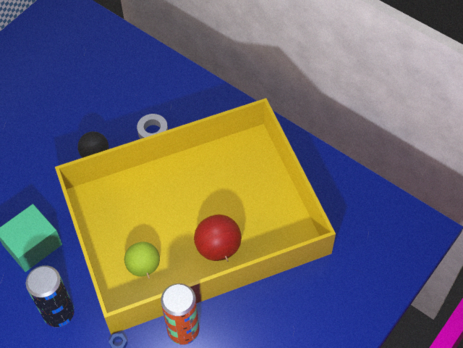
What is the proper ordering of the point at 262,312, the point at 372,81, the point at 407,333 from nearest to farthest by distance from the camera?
the point at 262,312
the point at 372,81
the point at 407,333

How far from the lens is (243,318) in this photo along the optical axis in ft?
4.564

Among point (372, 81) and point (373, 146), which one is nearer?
point (372, 81)

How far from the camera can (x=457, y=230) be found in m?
1.471

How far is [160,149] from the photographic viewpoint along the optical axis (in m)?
1.530

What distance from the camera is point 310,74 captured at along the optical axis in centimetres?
176.5

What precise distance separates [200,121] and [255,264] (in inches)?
11.66

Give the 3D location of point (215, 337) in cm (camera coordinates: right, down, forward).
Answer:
(-2.7, 26.8, 137.5)

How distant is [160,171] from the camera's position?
5.048 feet

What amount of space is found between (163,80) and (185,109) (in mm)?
85

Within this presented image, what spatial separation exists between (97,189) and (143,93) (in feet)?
0.751

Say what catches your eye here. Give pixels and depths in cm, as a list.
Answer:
- nut [118,337]: 136.8 cm
- box [29,238]: 141.1 cm

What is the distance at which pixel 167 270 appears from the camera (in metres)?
1.435

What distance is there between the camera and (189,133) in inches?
59.93

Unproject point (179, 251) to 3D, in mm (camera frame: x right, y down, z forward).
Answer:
(-90, 135, 1453)

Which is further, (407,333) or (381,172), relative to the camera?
(407,333)

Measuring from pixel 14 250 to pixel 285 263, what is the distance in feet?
1.494

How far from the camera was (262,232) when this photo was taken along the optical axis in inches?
57.90
